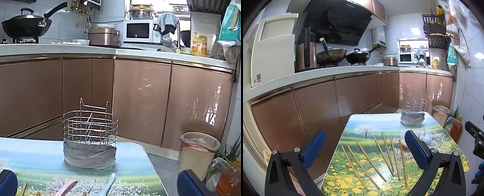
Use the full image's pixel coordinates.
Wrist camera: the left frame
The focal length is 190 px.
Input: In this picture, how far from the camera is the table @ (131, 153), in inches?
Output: 23.6 inches
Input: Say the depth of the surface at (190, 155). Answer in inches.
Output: 42.6 inches
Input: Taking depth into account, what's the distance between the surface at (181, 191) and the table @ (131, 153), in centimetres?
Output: 51.6 centimetres
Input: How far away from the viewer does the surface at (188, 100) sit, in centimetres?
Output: 127.2 centimetres
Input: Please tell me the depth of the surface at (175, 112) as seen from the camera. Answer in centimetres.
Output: 132.9 centimetres
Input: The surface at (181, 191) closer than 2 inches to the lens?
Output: No
